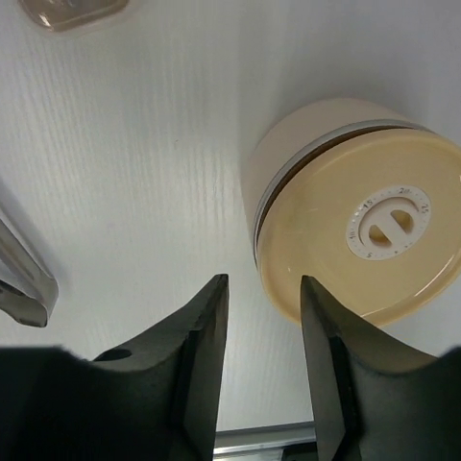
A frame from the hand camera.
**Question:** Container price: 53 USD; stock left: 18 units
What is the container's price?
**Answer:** The container's price is 53 USD.

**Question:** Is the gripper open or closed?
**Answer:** The gripper is open.

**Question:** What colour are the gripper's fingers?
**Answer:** Black

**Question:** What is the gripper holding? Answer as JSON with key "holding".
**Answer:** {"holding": null}

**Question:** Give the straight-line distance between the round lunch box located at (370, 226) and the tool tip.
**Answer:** ~6.2 centimetres

